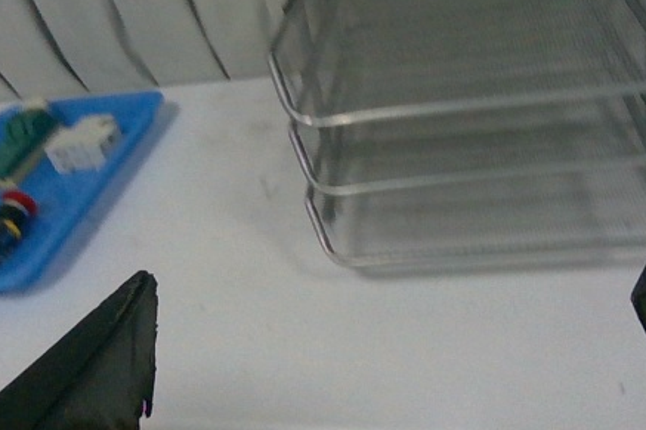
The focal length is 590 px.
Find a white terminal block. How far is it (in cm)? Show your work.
Position in the image: (77, 148)
Opposite edges: (52, 162), (118, 129)
Span in the image = √((118 − 52)² + (162 − 129)²) = 74 px
Actual span ≈ 9.0 cm
Distance = focal length × actual span / span in the image = 590 × 9.0 / 74 = 71.8 cm
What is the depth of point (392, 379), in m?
0.399
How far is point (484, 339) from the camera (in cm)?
40.8
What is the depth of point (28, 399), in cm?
6.9
